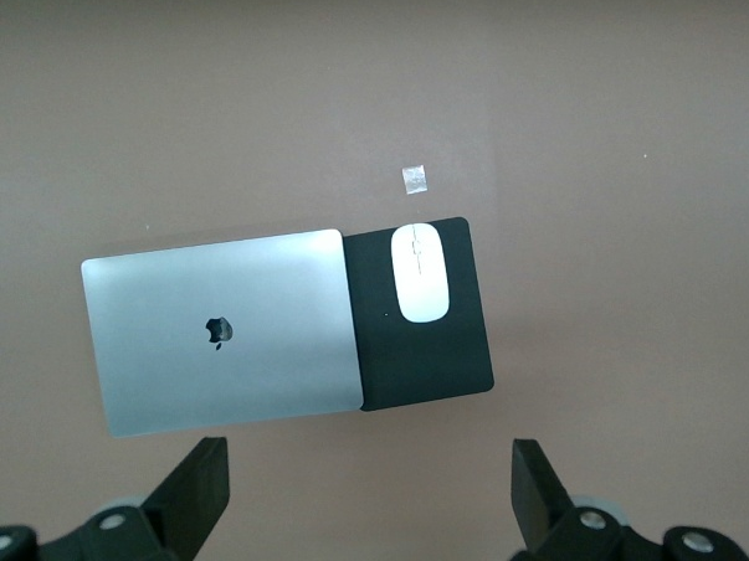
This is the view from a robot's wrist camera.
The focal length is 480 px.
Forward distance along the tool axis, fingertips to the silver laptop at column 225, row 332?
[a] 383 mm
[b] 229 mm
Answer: a
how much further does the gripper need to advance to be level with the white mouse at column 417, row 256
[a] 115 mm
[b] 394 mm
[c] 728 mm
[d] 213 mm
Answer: b
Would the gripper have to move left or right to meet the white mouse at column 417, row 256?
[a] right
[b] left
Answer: a
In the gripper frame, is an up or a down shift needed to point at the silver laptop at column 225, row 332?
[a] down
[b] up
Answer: a
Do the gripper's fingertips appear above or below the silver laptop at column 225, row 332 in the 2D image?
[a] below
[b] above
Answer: a
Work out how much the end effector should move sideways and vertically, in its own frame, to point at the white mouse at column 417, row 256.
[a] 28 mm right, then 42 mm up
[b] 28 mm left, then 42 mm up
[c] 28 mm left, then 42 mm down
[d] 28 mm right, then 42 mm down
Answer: a
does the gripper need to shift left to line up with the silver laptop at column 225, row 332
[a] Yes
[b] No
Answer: a
